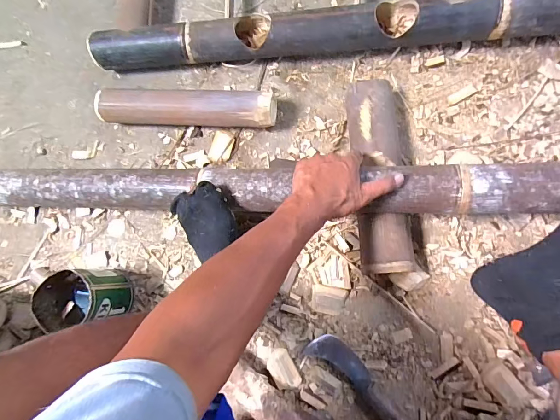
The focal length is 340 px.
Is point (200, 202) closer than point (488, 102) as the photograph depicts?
Yes

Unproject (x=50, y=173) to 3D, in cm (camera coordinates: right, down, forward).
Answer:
(-38.9, -6.1, 58.4)

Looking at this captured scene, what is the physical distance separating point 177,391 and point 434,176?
40.5 centimetres

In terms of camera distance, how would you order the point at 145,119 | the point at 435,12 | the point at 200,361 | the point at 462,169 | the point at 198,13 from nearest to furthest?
the point at 200,361
the point at 462,169
the point at 435,12
the point at 145,119
the point at 198,13

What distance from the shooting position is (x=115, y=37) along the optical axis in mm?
601

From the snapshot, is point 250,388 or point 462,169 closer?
point 462,169

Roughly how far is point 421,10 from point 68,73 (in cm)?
64.8

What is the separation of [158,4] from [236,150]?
0.335 meters

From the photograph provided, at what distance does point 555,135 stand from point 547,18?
0.175m

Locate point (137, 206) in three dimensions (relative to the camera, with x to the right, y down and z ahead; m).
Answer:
(-0.239, -0.007, 0.578)

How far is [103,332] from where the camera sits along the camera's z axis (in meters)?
0.326

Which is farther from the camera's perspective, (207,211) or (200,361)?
(207,211)

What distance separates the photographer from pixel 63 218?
2.198 feet

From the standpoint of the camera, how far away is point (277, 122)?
2.040ft

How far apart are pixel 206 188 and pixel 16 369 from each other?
0.301 m

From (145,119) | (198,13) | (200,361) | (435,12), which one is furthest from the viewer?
(198,13)

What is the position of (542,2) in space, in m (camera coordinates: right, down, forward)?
(0.377, -0.298, 0.495)

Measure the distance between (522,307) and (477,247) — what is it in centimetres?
11.5

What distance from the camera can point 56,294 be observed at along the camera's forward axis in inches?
21.47

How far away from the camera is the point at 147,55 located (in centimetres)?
61.9

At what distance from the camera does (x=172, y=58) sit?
2.032 ft

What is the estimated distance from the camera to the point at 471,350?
0.537 meters

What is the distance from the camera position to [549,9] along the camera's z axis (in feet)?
1.641
